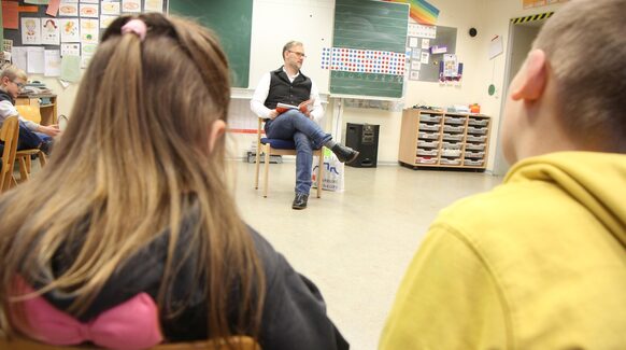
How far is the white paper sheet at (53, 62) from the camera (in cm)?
532.8
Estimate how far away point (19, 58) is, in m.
5.25
